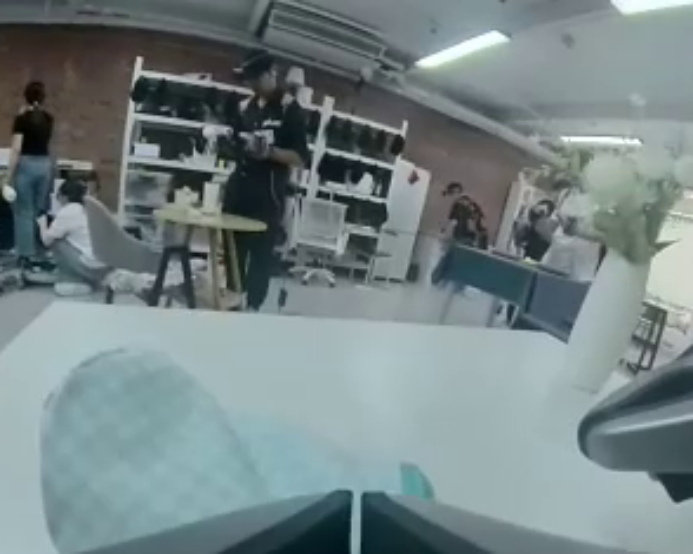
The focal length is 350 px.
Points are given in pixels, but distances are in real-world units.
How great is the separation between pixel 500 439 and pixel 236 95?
3.91 metres

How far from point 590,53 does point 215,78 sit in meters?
3.85

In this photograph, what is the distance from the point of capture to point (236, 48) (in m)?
3.71

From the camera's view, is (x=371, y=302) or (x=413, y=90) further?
(x=413, y=90)

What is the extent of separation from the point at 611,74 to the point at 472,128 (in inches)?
80.93

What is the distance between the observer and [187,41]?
350.1 cm

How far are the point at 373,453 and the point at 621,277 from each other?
0.37 m

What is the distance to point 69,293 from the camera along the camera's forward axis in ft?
7.22

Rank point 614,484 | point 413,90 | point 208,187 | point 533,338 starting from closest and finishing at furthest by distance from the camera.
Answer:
point 614,484 → point 533,338 → point 208,187 → point 413,90

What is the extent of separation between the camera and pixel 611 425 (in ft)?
0.48

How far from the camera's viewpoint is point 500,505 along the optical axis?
19.2cm

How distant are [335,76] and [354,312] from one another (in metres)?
2.88

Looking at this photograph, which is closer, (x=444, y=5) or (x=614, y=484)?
(x=614, y=484)

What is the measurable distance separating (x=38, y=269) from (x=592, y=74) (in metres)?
5.35

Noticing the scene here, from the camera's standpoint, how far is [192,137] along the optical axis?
11.281ft

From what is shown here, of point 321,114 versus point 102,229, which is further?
point 321,114

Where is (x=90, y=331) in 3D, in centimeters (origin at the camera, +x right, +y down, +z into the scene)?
(-25.6, 4.8, 30.9)

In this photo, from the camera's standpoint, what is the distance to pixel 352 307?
3.26 m

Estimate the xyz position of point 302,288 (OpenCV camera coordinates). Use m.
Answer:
(-0.432, 0.113, 3.516)

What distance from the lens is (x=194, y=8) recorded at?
10.868 ft

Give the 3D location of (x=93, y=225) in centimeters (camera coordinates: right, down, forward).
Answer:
(-101.5, -23.2, 127.2)

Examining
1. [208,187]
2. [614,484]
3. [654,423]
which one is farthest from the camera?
[208,187]

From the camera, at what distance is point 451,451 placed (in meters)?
0.24
